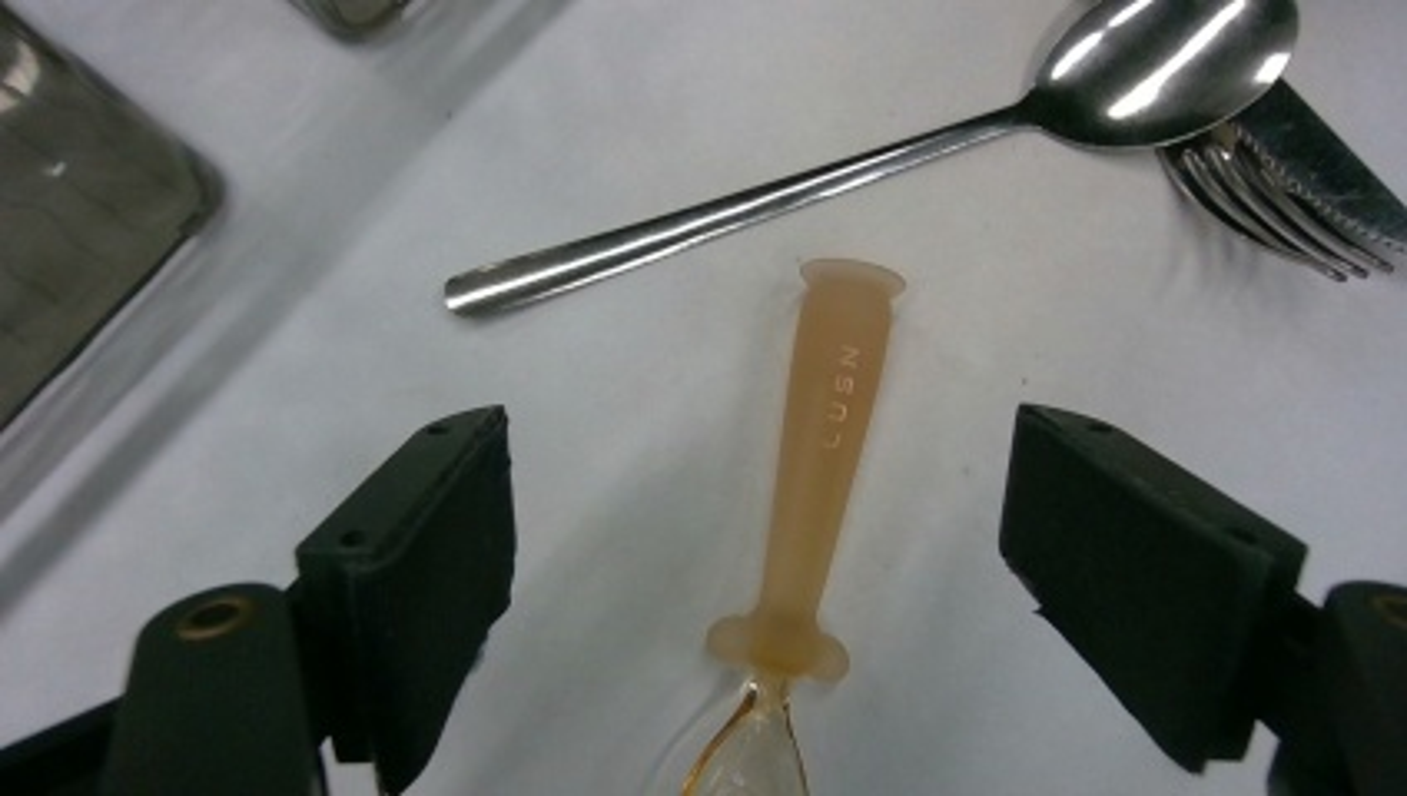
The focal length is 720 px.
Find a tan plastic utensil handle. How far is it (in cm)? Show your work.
Pixel: (768, 638)
Opposite edges: (775, 671), (833, 260)
Apparent span = √((833 − 775)² + (671 − 260)²) = 415 px
Actual span ≈ 7.9 cm
Distance = focal length × actual span / apparent span = 720 × 7.9 / 415 = 13.7 cm
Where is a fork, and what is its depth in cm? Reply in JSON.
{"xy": [1269, 170], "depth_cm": 15.8}
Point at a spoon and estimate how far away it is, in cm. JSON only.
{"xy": [1159, 64], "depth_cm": 14.7}
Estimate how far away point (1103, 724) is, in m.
0.143
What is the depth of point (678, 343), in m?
0.151
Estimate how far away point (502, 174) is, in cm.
15.5
